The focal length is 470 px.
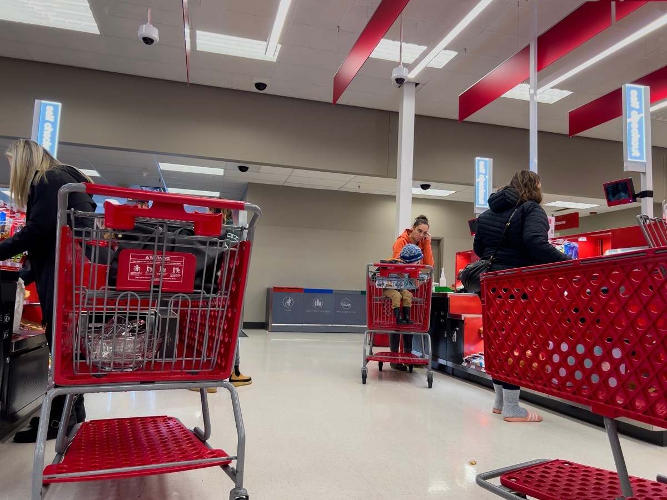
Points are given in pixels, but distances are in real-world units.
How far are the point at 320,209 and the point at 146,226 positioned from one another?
378 inches

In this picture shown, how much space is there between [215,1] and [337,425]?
477cm

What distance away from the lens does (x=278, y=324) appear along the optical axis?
9.71 metres

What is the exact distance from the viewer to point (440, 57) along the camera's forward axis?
627 centimetres

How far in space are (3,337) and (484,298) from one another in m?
2.14

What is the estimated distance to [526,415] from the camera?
2936 mm

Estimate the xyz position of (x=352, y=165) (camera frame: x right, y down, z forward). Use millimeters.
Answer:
(318, -1406, 7758)

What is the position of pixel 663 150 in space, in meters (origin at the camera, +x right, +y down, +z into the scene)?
(6.63, -2.00, 9.39)

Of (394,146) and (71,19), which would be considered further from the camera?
(394,146)

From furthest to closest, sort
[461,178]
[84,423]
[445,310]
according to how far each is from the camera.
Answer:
[461,178] > [445,310] > [84,423]

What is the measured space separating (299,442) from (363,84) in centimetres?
584

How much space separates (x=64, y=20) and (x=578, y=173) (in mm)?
8595

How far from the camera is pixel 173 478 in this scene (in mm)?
1860

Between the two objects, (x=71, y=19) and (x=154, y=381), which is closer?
(x=154, y=381)

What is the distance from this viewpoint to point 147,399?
10.3 feet

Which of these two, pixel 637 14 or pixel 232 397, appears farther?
pixel 637 14

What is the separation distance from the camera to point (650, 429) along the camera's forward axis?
254cm

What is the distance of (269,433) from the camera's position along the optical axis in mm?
2492

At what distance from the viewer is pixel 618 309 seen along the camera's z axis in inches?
45.6

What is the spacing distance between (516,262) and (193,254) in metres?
2.01

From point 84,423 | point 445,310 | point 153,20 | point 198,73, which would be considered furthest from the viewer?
point 198,73

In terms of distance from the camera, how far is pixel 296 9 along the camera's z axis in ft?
17.4

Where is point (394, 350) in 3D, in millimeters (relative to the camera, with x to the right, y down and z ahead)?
(631, 1036, 4805)
